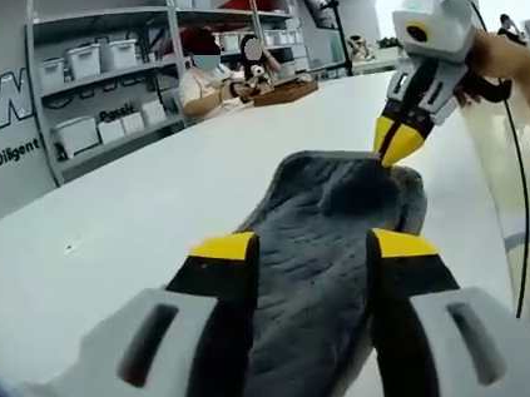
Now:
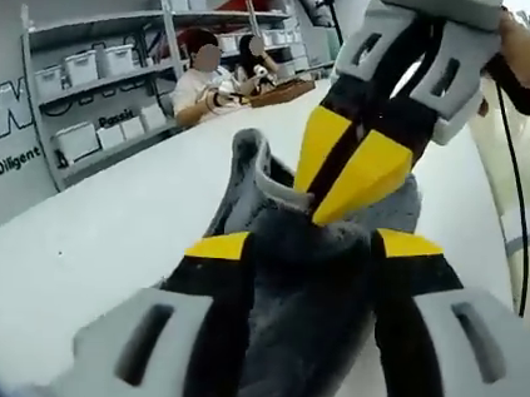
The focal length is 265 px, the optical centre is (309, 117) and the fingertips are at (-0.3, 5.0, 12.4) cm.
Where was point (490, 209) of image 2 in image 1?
[493, 207]
